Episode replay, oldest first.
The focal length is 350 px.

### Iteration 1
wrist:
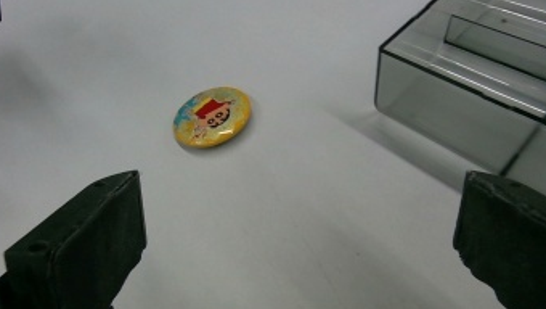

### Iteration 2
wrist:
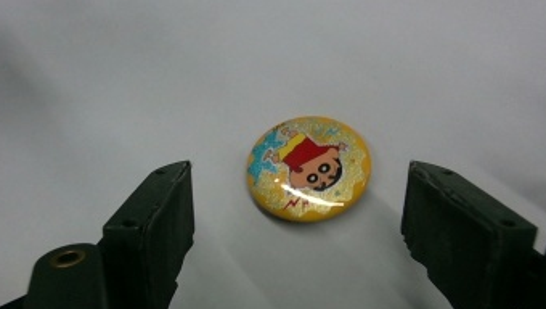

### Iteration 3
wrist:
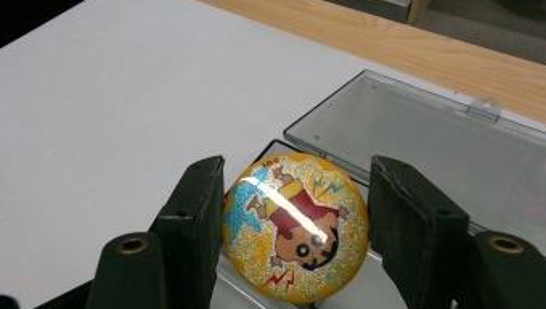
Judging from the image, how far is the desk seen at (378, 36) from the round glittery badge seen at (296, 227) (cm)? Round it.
Approximately 32 cm.
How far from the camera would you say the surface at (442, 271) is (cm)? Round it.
7 cm or so.
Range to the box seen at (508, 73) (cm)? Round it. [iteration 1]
I'd estimate 17 cm.
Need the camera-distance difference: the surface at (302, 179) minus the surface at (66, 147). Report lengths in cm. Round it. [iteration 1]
Something like -4 cm.
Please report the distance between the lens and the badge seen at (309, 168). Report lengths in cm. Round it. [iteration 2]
Its depth is about 12 cm.
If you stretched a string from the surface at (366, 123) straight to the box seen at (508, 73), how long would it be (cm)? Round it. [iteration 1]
Around 7 cm.
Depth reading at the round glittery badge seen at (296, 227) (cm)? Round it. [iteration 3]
The round glittery badge seen at (296, 227) sits about 9 cm away.
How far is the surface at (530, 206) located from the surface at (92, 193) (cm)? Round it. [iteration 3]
They're about 28 cm apart.
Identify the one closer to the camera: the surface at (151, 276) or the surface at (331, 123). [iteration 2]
That's the surface at (151, 276).
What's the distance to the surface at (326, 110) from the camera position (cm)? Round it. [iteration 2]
Maybe 14 cm.
